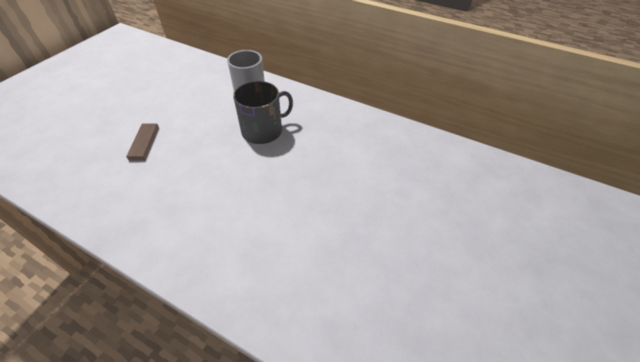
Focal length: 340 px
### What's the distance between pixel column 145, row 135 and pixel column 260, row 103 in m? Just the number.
0.25

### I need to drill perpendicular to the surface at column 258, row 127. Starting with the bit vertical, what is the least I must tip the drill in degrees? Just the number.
90

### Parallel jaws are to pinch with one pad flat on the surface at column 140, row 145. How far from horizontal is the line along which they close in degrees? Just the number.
90

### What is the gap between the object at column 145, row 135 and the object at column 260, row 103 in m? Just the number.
0.18

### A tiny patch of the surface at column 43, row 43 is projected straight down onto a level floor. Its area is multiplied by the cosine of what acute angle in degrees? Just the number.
90

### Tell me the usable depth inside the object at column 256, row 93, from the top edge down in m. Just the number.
0.09

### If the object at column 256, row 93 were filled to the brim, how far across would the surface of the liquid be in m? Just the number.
0.09

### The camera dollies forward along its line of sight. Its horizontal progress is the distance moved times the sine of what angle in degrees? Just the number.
40

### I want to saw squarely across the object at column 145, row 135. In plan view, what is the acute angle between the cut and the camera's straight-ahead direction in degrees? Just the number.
89

